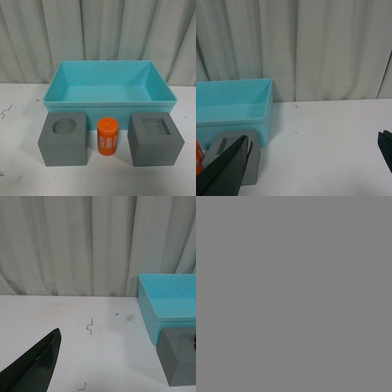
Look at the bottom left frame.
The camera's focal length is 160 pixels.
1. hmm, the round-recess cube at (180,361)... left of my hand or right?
Right.
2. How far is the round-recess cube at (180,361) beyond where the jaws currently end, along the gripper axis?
11.5 cm.
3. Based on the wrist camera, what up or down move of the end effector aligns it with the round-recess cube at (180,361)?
Down 17.6 cm.
